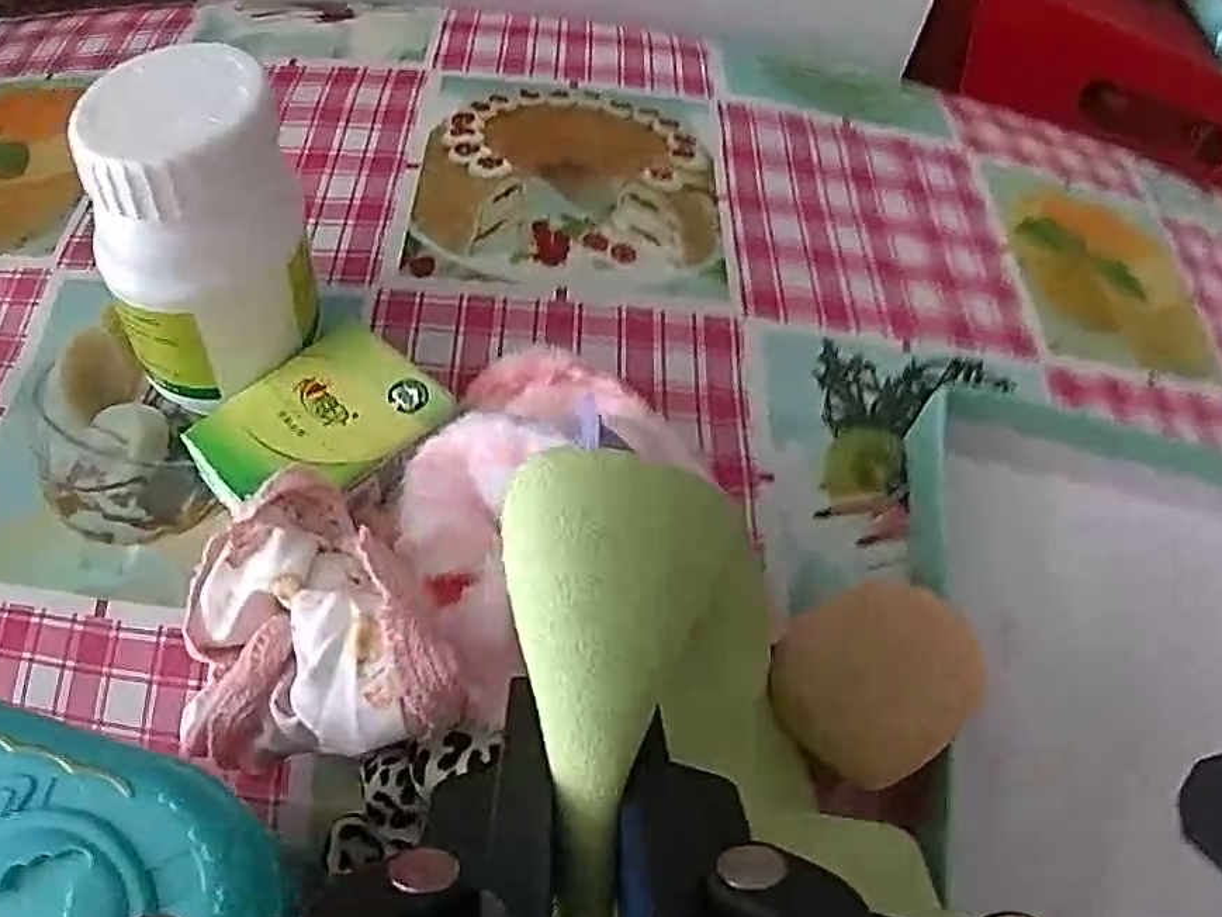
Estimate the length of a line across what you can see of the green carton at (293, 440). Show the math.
True size ≈ 6.4 cm
Edges: (216, 495), (408, 359)
Size in pixels = √((408 - 216)² + (495 - 359)²) = 235 px
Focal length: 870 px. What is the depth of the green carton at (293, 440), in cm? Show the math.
Distance = focal length × true size / size in pixels = 870 × 6.4 / 235 = 23.7 cm
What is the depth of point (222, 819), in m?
0.116
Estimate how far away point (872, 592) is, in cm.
20.2
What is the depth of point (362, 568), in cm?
16.1
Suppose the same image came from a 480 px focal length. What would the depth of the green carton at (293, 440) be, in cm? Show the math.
Distance = focal length × true size / size in pixels = 480 × 6.4 / 235 = 13.1 cm
